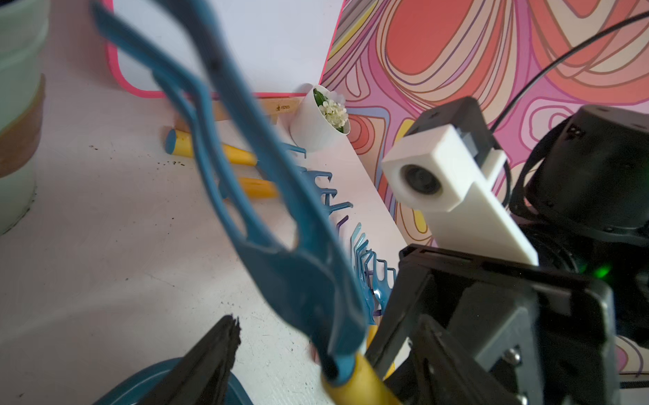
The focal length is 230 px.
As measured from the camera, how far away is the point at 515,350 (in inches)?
3.94

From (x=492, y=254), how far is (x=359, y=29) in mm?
685

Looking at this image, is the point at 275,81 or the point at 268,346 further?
the point at 275,81

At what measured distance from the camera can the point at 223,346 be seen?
8.5 cm

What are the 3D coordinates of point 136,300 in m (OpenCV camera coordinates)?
(-0.145, 0.071, 0.181)

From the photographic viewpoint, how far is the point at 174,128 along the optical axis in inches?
10.35

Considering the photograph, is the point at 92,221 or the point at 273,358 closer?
the point at 92,221

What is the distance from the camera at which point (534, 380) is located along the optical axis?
105 mm

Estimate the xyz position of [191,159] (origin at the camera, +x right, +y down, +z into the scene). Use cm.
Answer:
(-15.1, -4.6, 26.4)

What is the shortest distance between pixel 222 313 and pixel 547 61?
0.67m

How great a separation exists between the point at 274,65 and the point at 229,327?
12.17 inches

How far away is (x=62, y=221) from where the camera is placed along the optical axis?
0.17m

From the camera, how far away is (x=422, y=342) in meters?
0.09

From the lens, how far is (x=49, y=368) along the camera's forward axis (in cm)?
14.1

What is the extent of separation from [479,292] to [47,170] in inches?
11.56

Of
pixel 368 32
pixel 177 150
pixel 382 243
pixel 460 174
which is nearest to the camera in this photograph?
pixel 460 174

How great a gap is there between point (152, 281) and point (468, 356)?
22.2 cm

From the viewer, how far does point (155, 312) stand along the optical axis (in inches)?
7.37

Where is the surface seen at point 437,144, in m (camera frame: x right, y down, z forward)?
(0.047, -0.023, 0.097)

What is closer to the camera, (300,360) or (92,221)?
(92,221)

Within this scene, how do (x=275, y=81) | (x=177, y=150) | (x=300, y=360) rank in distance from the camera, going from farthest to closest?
(x=275, y=81) → (x=300, y=360) → (x=177, y=150)

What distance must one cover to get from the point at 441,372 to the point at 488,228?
7.5cm

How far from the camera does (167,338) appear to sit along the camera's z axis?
18.6cm
